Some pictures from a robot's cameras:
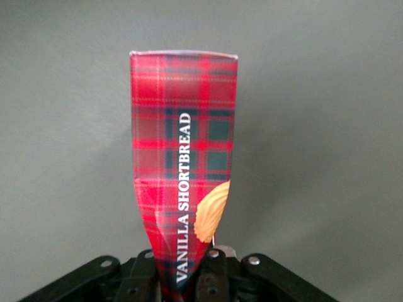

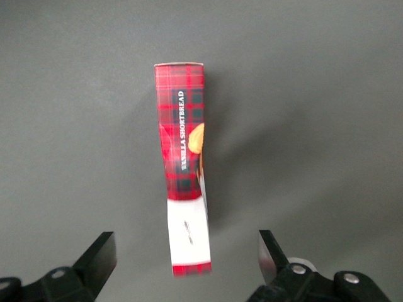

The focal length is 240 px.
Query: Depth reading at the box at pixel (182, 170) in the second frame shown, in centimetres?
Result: 21.7
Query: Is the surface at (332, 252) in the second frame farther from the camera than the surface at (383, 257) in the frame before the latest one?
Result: yes
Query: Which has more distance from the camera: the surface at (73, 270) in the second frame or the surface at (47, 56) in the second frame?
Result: surface at (47, 56) in the second frame
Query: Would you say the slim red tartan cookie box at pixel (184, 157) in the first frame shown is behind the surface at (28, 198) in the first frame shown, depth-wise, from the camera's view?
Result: no
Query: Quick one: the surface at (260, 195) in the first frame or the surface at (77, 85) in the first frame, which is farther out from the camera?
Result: surface at (260, 195) in the first frame
